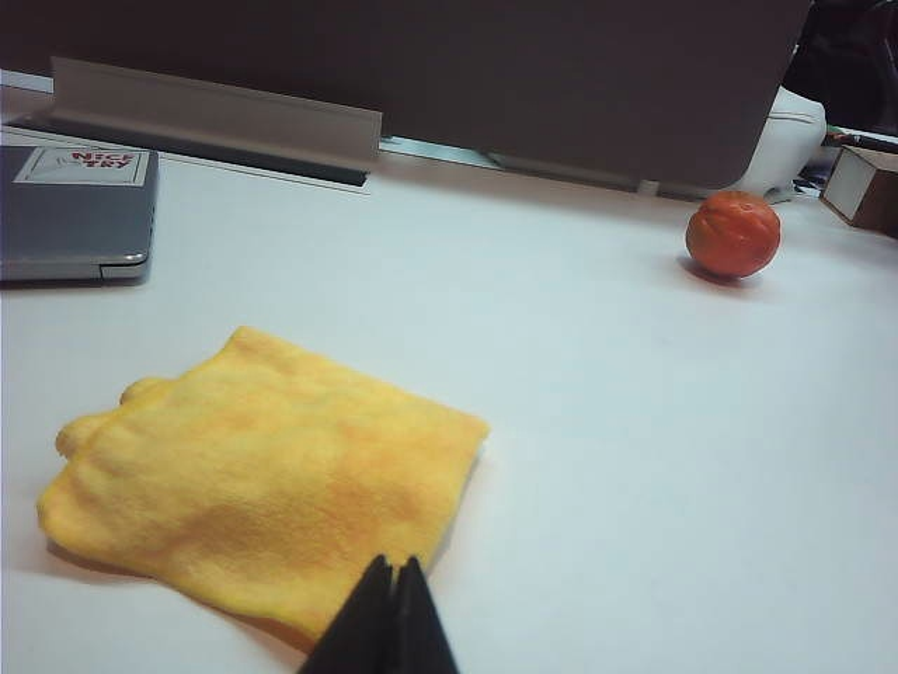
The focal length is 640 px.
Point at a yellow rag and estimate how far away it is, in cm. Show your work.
Position in the image: (265, 469)
Edge pixels: (91, 415), (437, 551)
Apparent size = √((437 - 91)² + (551 - 415)²) = 372 px
Real size ≈ 16.3 cm
Distance from the camera = focal length · real size / apparent size = 640 · 16.3 / 372 = 28.0 cm
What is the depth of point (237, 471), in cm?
26.2
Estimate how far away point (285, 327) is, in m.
0.411
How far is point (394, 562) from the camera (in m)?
0.251
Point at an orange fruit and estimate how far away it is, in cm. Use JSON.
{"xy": [734, 232], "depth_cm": 54.1}
